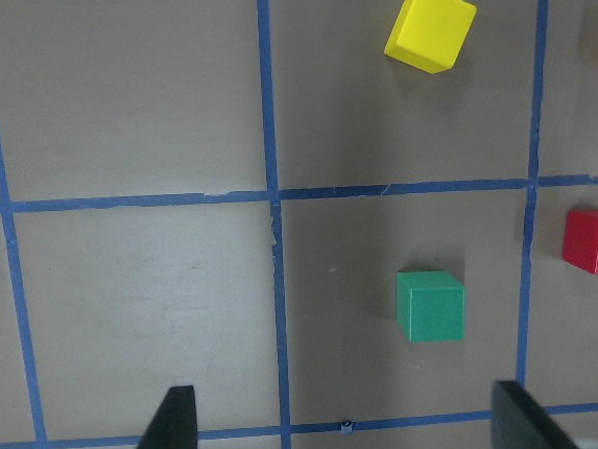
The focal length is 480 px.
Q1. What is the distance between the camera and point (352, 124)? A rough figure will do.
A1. 17 inches

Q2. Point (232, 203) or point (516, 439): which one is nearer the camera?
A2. Point (516, 439)

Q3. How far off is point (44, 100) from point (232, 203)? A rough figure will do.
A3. 7 inches

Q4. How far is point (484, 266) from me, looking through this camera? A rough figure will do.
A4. 18 inches

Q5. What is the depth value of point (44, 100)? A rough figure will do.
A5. 16 inches

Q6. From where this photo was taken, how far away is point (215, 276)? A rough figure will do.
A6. 18 inches

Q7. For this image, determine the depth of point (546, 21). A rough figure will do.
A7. 17 inches

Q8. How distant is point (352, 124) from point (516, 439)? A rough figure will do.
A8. 13 inches

